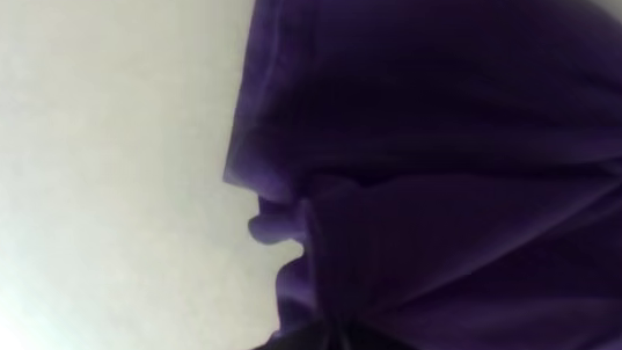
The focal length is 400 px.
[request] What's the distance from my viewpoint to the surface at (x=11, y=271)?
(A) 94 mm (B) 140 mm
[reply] (B)
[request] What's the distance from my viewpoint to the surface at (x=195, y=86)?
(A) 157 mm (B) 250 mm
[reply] (A)
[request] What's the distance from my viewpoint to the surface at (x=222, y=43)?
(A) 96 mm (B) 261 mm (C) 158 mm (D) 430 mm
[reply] (C)
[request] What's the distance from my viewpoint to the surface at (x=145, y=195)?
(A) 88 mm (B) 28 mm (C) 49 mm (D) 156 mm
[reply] (D)
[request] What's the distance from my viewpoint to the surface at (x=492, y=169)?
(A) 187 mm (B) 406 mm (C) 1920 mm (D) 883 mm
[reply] (A)
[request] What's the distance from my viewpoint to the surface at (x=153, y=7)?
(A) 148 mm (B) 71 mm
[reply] (A)
